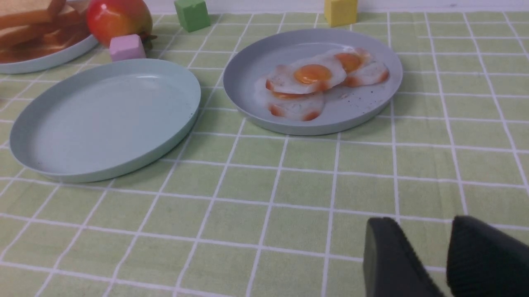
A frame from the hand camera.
Question: After a 90-degree counterclockwise rotation of the image, is the pink cube @ (x=125, y=48) positioned below or above the egg @ (x=292, y=106)?
[A] above
[B] below
Answer: B

Question: Were the egg @ (x=292, y=106) and the pink cube @ (x=125, y=48) swapped, would the camera then see the egg @ (x=292, y=106) to the right or left of the pink cube @ (x=125, y=48)?
[A] right
[B] left
Answer: B

Question: Going from the top of the image toward the bottom, which do you get to later: the pink cube @ (x=125, y=48) or the egg @ (x=292, y=106)?
[A] the egg
[B] the pink cube
Answer: A

